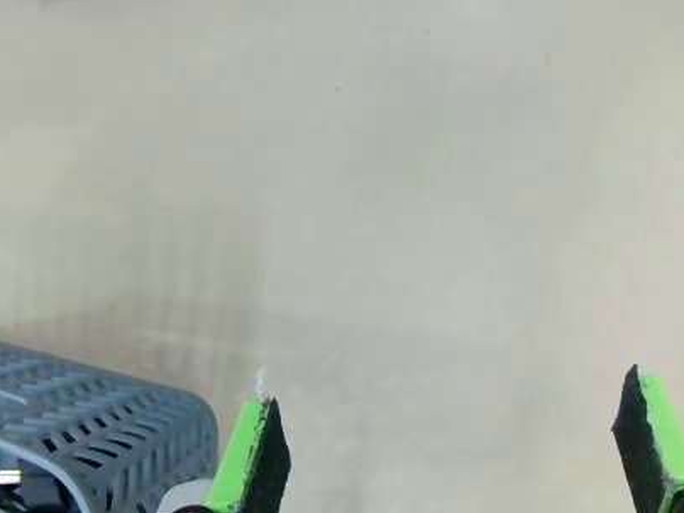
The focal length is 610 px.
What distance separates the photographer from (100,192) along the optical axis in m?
0.313

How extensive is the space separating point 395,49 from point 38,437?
227mm

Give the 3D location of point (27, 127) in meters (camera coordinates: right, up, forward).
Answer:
(-0.183, 0.074, 0.321)

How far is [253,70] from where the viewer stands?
0.290m

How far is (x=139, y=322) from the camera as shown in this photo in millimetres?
312

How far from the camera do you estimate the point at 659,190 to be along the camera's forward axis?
255 mm

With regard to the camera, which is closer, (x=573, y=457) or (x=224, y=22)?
(x=573, y=457)

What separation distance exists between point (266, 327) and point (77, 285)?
0.114 metres

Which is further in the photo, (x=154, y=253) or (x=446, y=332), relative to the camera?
(x=154, y=253)

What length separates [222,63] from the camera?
0.962 ft

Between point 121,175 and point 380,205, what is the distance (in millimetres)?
139

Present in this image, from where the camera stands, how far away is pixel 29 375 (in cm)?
28.0

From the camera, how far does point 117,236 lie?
0.312 m

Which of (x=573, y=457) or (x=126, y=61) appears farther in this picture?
(x=126, y=61)

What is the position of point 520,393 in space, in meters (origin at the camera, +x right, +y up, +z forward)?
(0.084, -0.064, 0.274)

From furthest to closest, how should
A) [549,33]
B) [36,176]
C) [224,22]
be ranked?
[36,176]
[224,22]
[549,33]

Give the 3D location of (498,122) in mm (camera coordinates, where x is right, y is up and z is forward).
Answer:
(72, 60, 268)

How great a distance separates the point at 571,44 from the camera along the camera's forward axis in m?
0.259

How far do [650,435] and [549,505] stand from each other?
189mm

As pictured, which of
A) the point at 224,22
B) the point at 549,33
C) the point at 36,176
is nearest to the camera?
the point at 549,33

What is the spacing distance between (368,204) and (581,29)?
130 millimetres

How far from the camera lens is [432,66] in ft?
0.894

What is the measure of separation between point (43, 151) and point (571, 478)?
33.2cm
